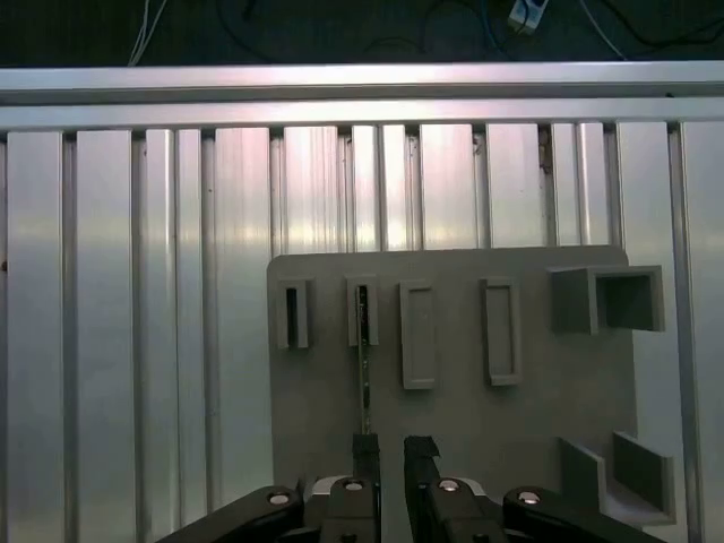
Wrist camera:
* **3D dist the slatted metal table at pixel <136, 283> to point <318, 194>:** 117 millimetres.
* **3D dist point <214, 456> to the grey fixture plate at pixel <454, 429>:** 136 millimetres.
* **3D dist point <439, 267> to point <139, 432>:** 195 millimetres.
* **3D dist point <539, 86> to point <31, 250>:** 311 millimetres.
